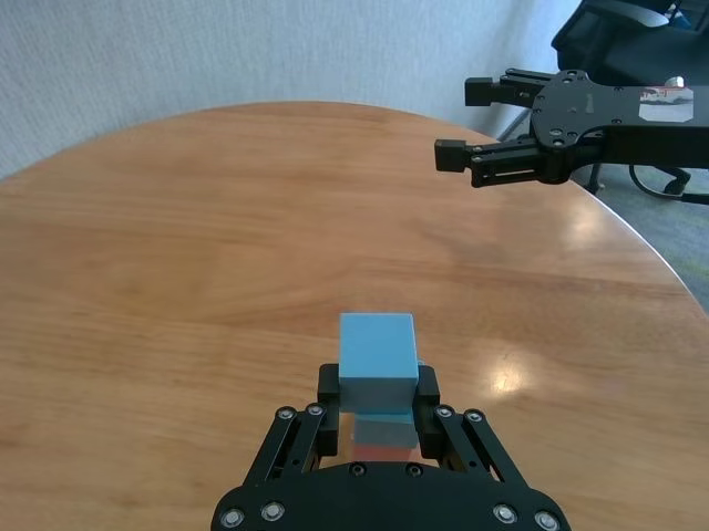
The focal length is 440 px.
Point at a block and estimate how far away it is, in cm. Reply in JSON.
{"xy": [378, 342], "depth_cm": 17.3}
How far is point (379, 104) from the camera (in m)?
0.873
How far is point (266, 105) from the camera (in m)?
0.478
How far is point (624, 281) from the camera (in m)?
0.308
